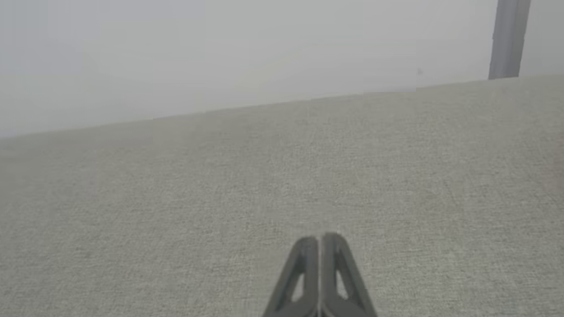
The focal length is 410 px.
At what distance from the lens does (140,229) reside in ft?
0.90

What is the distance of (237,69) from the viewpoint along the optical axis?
611 mm

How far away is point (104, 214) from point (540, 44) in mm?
632

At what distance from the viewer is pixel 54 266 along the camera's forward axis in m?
0.26

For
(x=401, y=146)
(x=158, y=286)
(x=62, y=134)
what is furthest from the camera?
(x=62, y=134)

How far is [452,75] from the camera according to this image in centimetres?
58.9

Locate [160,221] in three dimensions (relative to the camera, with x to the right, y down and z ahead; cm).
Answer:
(-8.1, 4.3, 27.7)

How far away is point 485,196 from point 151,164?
0.26 metres

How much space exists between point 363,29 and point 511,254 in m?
0.43

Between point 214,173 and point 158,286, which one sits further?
point 214,173

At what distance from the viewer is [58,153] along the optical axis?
406mm

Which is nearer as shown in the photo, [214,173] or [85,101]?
[214,173]

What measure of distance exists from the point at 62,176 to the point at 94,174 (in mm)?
33

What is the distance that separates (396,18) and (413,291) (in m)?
0.45

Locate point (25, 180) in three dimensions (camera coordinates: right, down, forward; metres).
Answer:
(-0.224, 0.020, 0.368)

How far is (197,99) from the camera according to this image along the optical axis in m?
0.64

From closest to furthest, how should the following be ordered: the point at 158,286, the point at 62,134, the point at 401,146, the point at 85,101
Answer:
the point at 158,286 < the point at 401,146 < the point at 62,134 < the point at 85,101

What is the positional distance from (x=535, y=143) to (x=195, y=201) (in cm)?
25.1

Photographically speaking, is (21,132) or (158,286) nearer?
(158,286)

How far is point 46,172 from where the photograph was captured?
375 mm

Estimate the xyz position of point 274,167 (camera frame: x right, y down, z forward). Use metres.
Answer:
(-0.005, 0.008, 0.309)

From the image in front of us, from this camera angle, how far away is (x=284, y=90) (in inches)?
24.44

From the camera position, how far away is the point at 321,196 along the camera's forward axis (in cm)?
26.9
